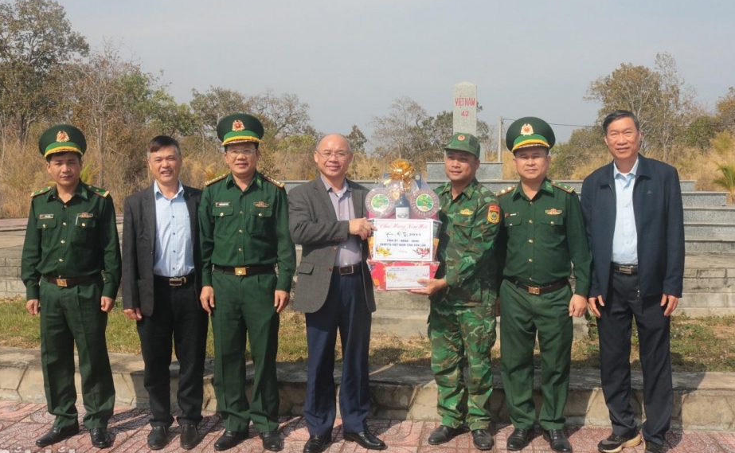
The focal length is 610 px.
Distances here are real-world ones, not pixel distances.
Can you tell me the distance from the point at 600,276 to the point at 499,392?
0.94 metres

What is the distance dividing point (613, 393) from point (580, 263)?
0.73m

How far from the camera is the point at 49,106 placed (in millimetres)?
26428

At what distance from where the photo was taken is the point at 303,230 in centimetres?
335

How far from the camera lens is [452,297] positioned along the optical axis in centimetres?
342

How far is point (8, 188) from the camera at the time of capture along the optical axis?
20763 mm

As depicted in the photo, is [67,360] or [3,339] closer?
[67,360]

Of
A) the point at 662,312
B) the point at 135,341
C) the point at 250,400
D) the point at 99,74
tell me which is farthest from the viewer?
the point at 99,74

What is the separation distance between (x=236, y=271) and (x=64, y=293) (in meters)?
1.04

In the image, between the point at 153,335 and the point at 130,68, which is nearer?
the point at 153,335

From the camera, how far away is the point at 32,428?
373 centimetres

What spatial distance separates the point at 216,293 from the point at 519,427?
1.85 metres

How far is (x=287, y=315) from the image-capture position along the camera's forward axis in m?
6.21

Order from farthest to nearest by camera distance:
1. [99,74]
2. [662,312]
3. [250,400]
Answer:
[99,74] → [250,400] → [662,312]

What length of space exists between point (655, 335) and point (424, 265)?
1.27 meters

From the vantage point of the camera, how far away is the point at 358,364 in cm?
348

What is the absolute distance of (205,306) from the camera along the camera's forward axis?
11.5ft

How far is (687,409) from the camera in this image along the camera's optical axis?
11.8 feet

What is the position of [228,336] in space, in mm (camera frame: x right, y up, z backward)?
(-790, -627, -3499)

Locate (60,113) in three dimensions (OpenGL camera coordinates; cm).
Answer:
(-1286, 474, -2562)

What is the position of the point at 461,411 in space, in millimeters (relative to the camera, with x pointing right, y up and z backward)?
(540, -1066, -3539)

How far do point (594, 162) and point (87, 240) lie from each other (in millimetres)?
19458

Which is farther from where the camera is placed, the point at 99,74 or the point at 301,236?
the point at 99,74
